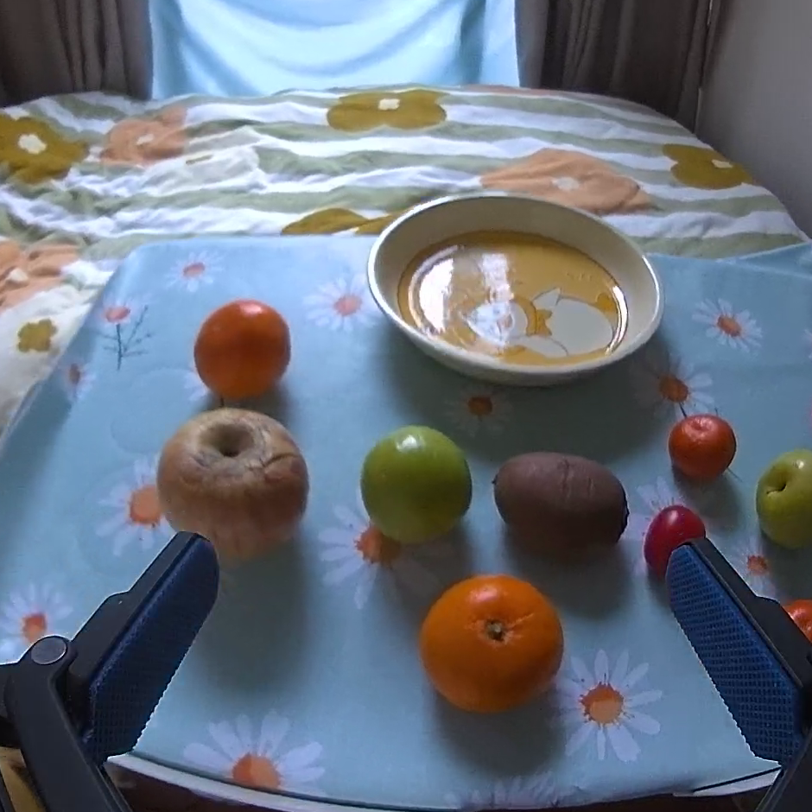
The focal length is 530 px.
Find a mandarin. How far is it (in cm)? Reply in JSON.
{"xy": [701, 447], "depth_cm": 26.1}
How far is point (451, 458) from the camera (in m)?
0.235
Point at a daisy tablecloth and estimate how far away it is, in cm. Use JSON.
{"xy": [320, 688], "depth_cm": 20.2}
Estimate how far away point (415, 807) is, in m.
0.165
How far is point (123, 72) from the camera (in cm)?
118.0
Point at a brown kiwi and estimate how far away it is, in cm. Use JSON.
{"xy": [561, 504], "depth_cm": 23.1}
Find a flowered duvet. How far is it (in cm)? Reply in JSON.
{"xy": [276, 152], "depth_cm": 93.1}
